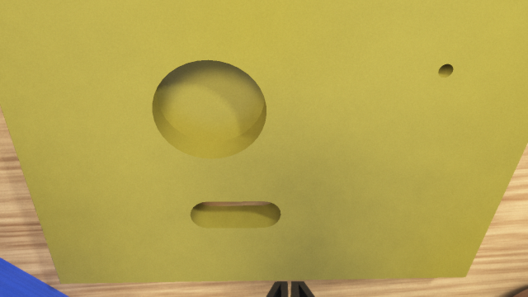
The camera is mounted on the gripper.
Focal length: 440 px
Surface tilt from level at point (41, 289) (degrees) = 90 deg
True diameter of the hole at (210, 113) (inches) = 1.7 inches
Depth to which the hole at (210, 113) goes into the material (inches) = 0.5 inches
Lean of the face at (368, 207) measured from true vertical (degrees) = 90 deg
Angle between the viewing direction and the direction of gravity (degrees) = 35 deg
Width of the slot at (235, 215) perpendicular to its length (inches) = 0.6 inches
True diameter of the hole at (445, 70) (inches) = 0.2 inches
